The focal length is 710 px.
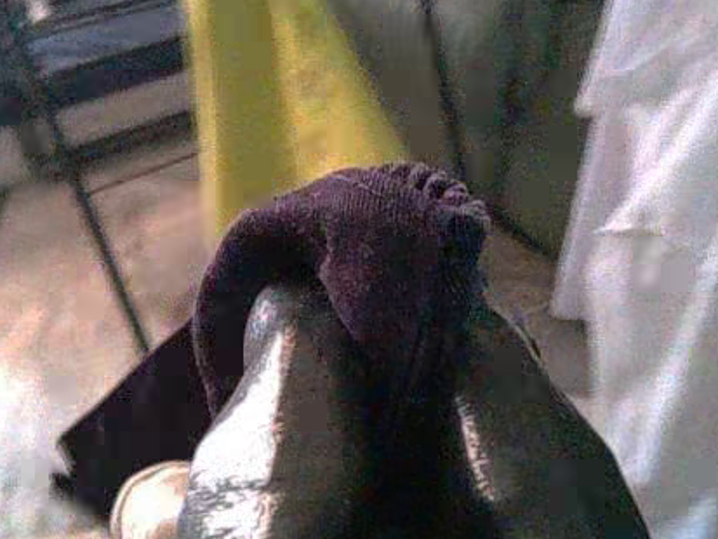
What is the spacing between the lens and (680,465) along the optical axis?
0.61 metres

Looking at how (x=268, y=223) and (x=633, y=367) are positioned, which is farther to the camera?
(x=633, y=367)

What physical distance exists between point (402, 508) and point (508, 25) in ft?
3.28

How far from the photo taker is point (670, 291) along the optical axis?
1.844 ft

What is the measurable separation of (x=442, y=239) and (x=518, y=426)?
0.69 inches

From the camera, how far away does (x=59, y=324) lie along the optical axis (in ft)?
3.75

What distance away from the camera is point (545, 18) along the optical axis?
937 mm

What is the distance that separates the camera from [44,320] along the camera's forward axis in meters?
1.15

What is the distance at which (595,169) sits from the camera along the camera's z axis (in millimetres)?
837

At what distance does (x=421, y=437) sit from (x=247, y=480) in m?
0.02

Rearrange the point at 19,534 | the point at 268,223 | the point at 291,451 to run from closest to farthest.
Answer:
the point at 291,451, the point at 268,223, the point at 19,534

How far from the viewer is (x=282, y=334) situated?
0.219 ft

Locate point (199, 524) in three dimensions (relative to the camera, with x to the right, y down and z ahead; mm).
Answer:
(-13, 20, 56)

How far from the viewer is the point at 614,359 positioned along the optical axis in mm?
641

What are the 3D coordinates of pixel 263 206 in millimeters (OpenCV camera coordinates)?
(-11, -7, 80)

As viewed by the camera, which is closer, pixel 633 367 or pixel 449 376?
pixel 449 376

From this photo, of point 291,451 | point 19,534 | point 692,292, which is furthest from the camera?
point 19,534

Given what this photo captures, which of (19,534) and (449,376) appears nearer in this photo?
(449,376)

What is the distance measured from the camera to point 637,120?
0.62m

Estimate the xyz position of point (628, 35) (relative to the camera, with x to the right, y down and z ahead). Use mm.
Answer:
(234, -203, 618)
